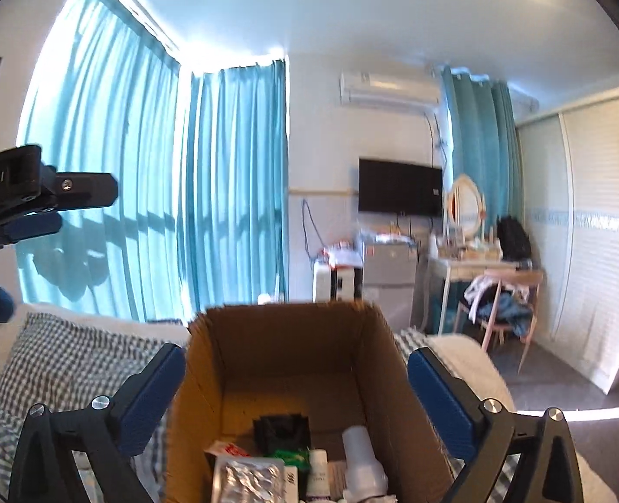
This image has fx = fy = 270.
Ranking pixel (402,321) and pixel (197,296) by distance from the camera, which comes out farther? Pixel (197,296) is further.
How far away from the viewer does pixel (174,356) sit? The depth is 0.09 m.
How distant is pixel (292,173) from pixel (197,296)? I'd say 1.37 m.
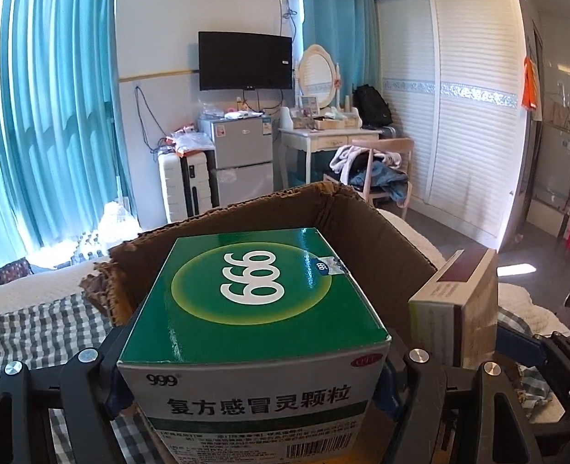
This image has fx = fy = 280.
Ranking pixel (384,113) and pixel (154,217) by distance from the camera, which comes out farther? Pixel (384,113) is further.
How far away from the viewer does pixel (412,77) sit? The depth is 2.07 m.
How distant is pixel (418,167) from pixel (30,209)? I'd say 3.25 m.
